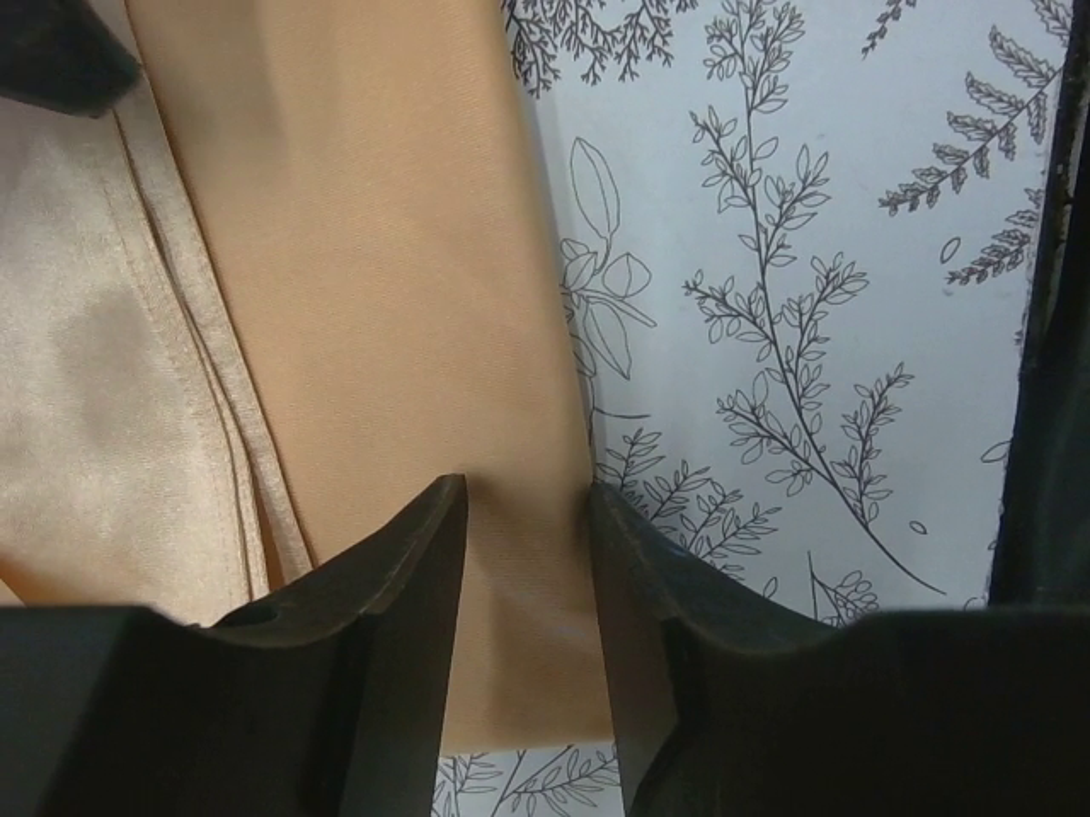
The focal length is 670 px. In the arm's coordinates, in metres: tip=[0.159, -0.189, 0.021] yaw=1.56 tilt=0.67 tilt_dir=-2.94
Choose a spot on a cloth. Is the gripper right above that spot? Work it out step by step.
Cloth: at (349, 140)
Going straight down, the gripper lands at: (526, 493)
Error right in the picture ≈ -0.037 m
Error up in the picture ≈ 0.076 m
Picture right, in the arm's axes = (cos(yaw), sin(yaw)) = (cos(1.56), sin(1.56)) = (0.011, 1.000)
Picture up, in the arm's axes = (-sin(yaw), cos(yaw)) = (-1.000, 0.011)
Move = error right * picture right + error up * picture up = -0.037 * (0.011, 1.000) + 0.076 * (-1.000, 0.011) = (-0.076, -0.036) m
Target = tip + move = (0.159, -0.189) + (-0.076, -0.036) = (0.083, -0.225) m
Length of the move = sqrt((-0.076)^2 + (-0.036)^2) = 0.084 m
Lined up (within 0.02 m)? 0.084 >= 0.02, so no
